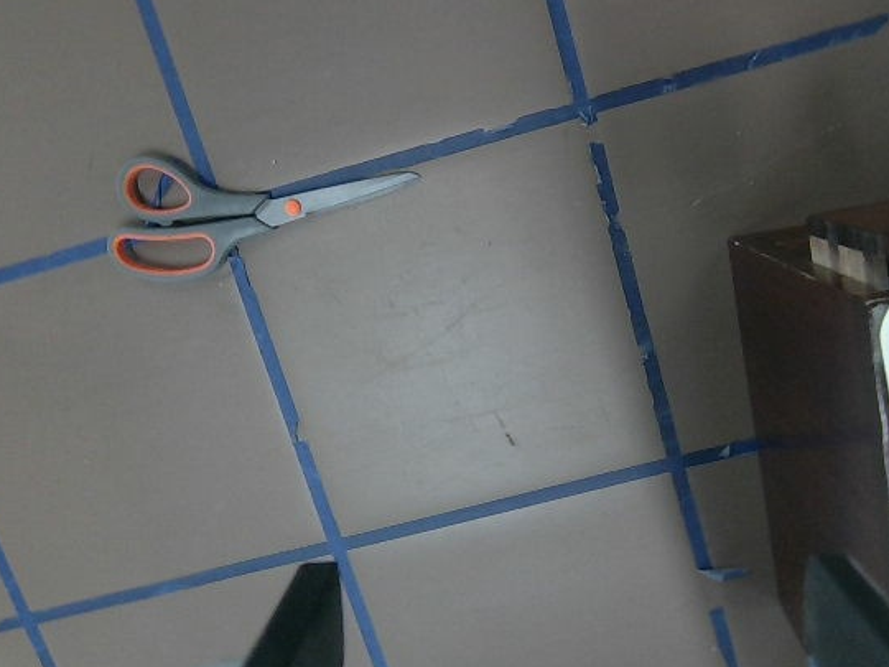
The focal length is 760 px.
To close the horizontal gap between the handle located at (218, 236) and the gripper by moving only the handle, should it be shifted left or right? Right
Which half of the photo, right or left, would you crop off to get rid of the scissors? Left
